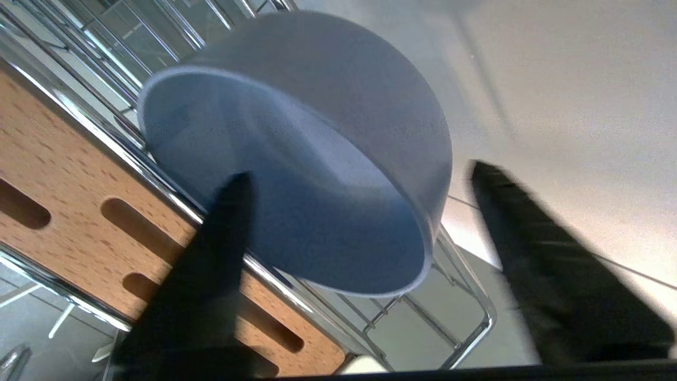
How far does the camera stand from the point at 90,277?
0.138m

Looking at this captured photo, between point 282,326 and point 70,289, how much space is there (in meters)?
0.097

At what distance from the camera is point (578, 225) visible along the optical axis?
0.853 feet

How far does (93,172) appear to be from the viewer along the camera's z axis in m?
0.128

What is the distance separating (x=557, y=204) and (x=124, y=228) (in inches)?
11.16

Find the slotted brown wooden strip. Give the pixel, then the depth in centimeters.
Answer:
[64,201], 12.8 centimeters

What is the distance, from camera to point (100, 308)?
0.142 metres

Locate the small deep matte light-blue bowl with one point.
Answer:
(296, 159)

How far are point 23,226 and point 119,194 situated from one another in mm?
34

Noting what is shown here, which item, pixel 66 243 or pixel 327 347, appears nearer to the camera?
pixel 66 243

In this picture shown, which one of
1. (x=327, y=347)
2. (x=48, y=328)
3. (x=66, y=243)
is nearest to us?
(x=66, y=243)

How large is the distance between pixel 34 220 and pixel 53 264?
18mm

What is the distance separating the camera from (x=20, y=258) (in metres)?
0.129

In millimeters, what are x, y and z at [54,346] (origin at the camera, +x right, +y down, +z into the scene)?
(-494, 266, 598)

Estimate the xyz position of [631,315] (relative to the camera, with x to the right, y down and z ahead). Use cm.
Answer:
(6.1, 2.5, 6.9)

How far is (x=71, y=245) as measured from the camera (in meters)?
0.133

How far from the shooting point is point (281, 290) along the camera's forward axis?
0.171m

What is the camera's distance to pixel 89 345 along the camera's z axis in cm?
62.0
